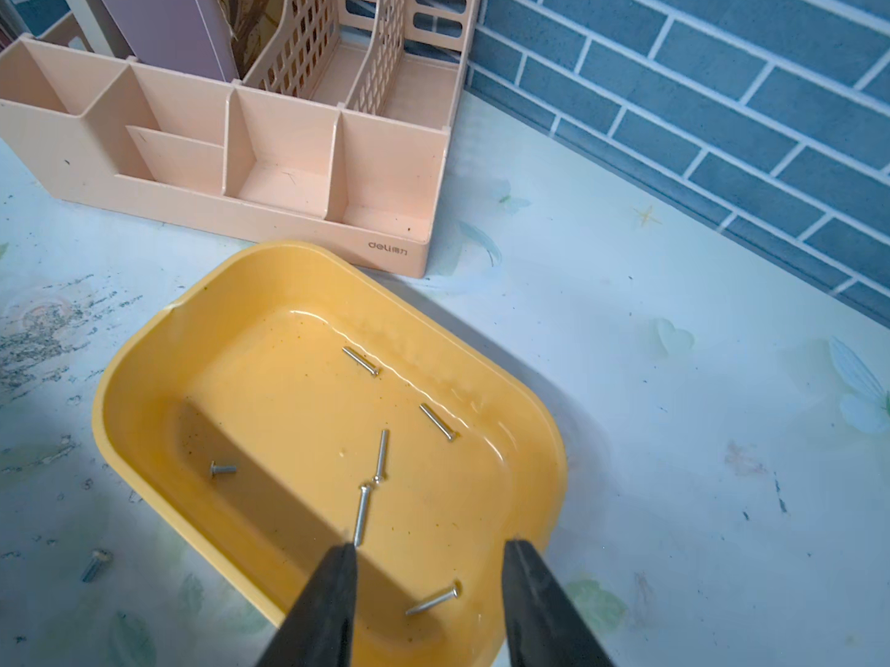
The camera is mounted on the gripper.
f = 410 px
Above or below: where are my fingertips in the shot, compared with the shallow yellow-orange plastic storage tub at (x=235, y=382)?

below

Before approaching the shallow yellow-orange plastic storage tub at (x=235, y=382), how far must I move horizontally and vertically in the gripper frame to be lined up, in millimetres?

left: 136, down: 83

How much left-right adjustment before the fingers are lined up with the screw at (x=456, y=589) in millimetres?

right: 22

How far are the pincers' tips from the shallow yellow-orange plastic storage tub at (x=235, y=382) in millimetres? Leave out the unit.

246

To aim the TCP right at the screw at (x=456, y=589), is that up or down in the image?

down

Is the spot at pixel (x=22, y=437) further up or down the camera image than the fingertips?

up

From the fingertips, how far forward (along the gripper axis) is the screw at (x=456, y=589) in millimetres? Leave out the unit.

97

